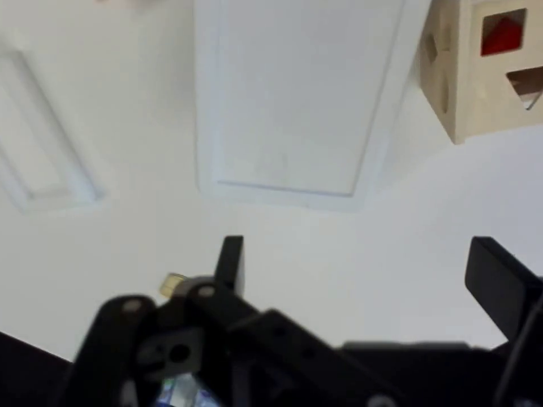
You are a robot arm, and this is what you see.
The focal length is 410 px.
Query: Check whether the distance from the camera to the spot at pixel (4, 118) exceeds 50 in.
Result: no
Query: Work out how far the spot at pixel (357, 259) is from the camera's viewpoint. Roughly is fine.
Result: 68 cm.
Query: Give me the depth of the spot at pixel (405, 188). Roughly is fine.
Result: 60 cm, roughly.
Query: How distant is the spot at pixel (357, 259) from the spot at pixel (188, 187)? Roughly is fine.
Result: Just about 29 cm.
